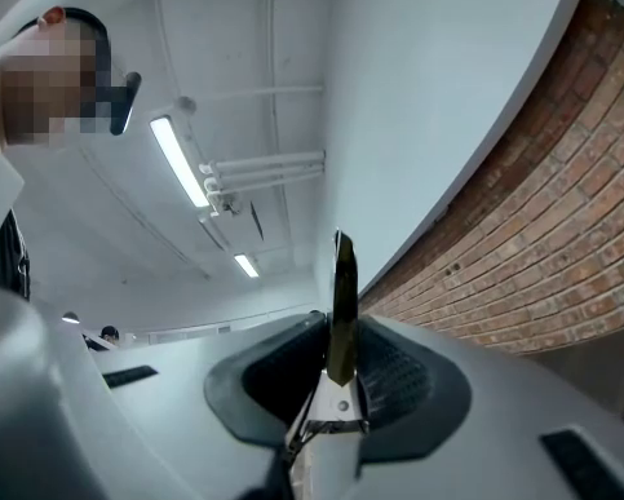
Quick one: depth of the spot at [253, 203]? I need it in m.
2.86
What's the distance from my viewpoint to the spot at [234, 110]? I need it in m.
1.65
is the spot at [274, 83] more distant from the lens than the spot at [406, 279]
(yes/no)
yes
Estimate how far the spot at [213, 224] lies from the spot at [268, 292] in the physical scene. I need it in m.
3.10
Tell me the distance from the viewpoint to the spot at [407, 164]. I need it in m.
0.72
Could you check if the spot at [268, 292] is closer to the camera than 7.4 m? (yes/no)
yes
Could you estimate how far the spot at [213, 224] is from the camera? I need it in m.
2.45
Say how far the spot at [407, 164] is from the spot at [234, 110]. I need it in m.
1.87
